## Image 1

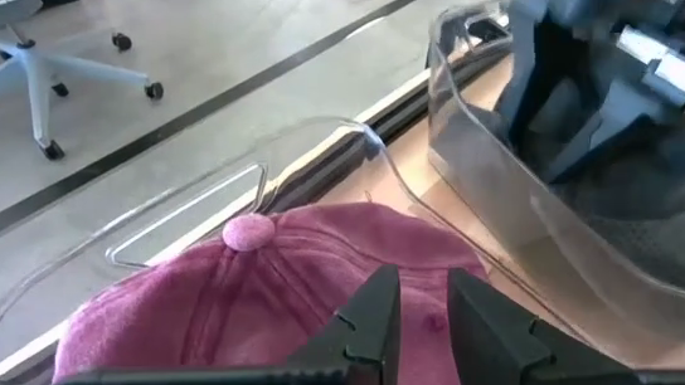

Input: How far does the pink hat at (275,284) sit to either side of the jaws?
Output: Left 2.0 inches
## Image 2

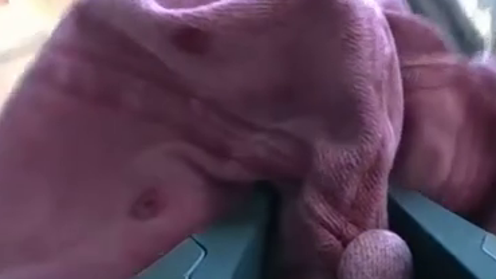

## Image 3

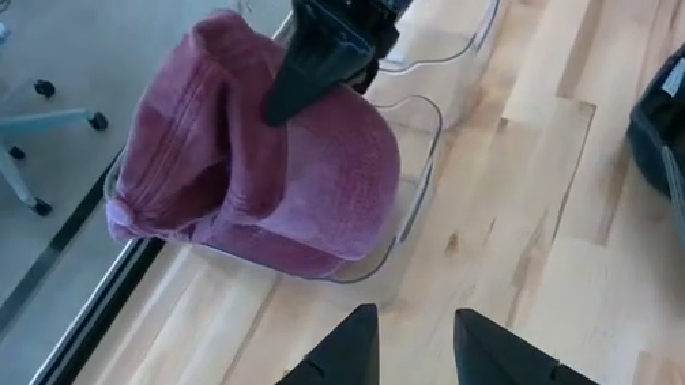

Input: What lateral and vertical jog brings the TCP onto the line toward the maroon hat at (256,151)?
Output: Left 3.5 inches and up 0.7 inches
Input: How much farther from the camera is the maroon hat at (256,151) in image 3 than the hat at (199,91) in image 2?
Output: 7.1 inches
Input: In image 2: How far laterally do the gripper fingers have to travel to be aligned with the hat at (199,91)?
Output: Left 1.2 inches
